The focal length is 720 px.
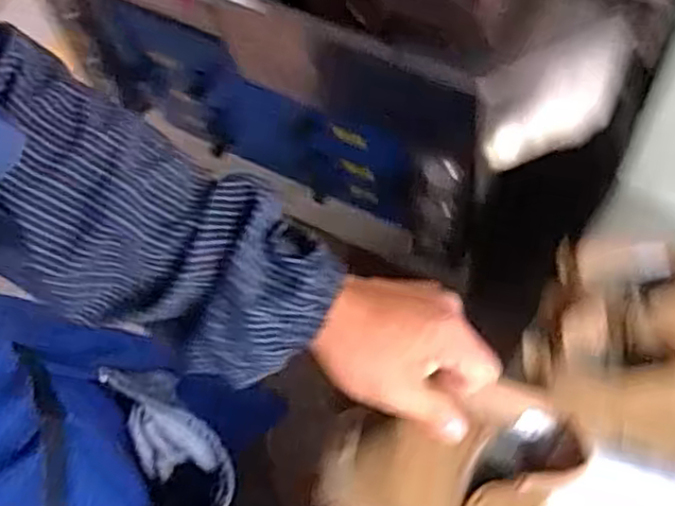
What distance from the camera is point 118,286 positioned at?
0.472 metres

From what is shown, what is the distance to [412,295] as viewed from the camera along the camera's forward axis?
0.470 m

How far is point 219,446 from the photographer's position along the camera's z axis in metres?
0.610

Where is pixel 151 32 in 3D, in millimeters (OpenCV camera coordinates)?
(-296, -357, 1193)

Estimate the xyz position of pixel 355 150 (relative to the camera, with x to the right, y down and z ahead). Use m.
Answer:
(0.032, -0.167, 1.164)

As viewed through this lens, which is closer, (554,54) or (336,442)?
(336,442)

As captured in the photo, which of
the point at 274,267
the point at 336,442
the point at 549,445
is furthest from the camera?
the point at 336,442

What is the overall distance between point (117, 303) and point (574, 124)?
1.481 feet

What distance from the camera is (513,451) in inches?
19.63

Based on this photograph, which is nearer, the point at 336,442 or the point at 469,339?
the point at 469,339

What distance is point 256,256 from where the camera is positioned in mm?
437

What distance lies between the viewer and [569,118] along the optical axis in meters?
0.670

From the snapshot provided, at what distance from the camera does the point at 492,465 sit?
0.499m

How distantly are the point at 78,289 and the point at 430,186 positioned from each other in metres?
0.694

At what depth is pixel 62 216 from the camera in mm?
445

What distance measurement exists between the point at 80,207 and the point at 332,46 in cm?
31.9

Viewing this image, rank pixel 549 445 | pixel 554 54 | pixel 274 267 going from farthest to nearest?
pixel 554 54, pixel 549 445, pixel 274 267

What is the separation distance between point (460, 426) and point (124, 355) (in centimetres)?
30.6

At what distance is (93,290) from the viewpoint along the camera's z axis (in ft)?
1.561

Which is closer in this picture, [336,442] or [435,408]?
[435,408]

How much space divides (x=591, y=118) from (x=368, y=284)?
34.2 centimetres

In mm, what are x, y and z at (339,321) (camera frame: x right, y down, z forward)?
(2, 44, 453)

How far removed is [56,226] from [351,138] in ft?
2.414
